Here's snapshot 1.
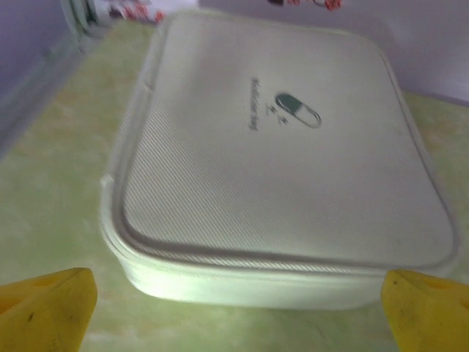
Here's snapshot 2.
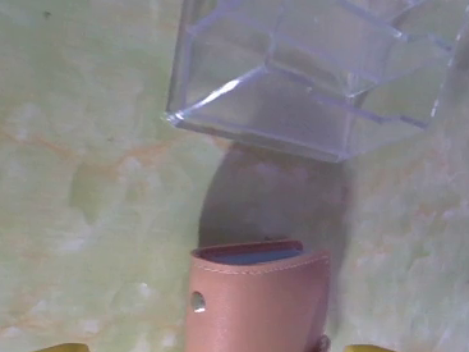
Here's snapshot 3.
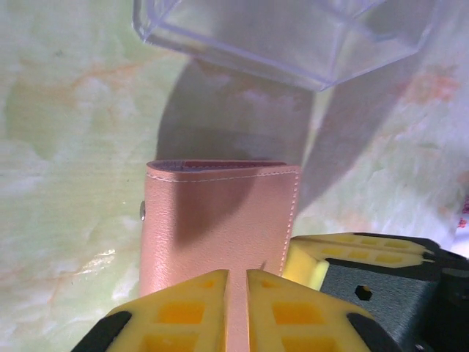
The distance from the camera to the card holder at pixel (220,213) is 10.2 centimetres.
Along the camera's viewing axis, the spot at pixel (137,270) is 11.0 centimetres out.
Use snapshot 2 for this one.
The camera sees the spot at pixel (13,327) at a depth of 15.2 centimetres.
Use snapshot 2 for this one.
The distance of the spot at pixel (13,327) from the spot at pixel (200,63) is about 11.2 centimetres.
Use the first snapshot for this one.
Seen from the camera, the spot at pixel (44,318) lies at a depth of 7.1 centimetres.
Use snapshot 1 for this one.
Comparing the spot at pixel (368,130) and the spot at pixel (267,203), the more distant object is the spot at pixel (368,130).
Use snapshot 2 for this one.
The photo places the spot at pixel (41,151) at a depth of 15.3 centimetres.
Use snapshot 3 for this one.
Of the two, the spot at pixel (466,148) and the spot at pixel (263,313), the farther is the spot at pixel (466,148).
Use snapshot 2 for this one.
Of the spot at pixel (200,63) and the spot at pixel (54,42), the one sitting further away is the spot at pixel (200,63).
